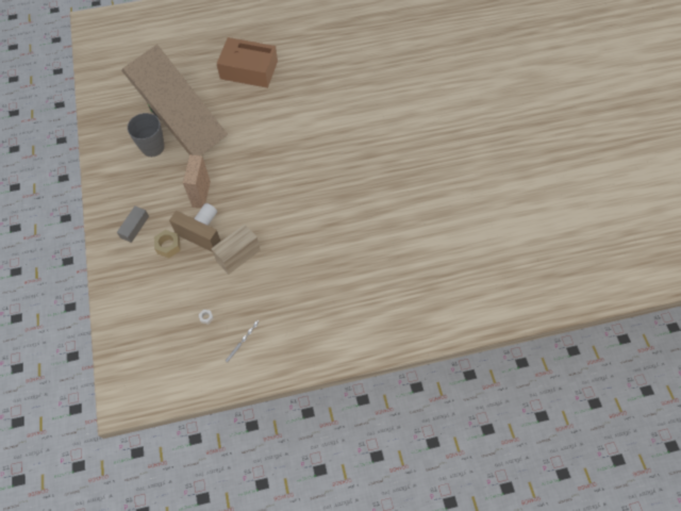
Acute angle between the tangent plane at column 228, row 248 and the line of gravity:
90 degrees
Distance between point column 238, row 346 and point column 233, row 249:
15 centimetres
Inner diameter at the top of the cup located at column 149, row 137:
5 centimetres
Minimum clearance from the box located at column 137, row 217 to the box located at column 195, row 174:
7 centimetres
